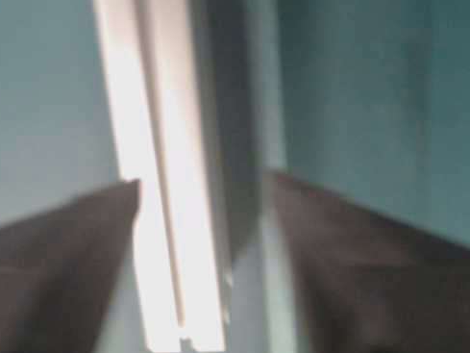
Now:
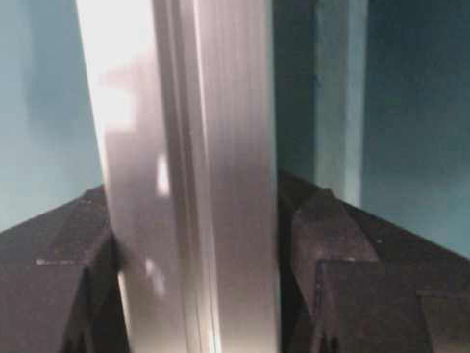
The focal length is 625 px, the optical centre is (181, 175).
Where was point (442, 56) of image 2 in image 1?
[327, 31]
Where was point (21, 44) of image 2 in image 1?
[73, 29]
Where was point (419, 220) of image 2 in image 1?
[325, 141]
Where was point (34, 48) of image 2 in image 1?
[80, 31]
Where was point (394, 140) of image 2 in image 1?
[304, 87]
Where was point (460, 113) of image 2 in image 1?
[343, 68]
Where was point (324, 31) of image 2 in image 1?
[254, 17]
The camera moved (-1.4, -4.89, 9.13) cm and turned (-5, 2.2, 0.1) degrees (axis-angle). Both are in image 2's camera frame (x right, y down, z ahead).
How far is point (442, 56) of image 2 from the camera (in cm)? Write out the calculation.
Same point in image 1: (327, 31)
Lens distortion: small
Corrected for the turn = (327, 31) rotated by (5, -2.2, -0.1) degrees = (305, -27)
Parallax in x = 305 - 442 = -137 px
Pixels from centre = 305 - 181 = 124 px
Depth = (focal length × move right - pixels from centre × move ahead) / parallax = (625 × (-1.4) - 124 × 9.13) / (-137) = (-875 - 1132.12) / (-137) = -2007.12 / (-137) = 14.7 cm
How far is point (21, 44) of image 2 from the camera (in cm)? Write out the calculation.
Same point in image 1: (73, 29)
Lens distortion: small
Corrected for the turn = (73, 29) rotated by (5, -2.2, -0.1) degrees = (45, -31)
Parallax in y = -31 - 44 = -75 px
Pixels from centre = -31 - 175 = -206 px
Depth = (focal length × move down - pixels from centre × move ahead) / parallax = (625 × (-4.89) - (-206) × 9.13) / (-75) = (-3056.25 - (-1880.78)) / (-75) = -1175.47 / (-75) = 15.7 cm
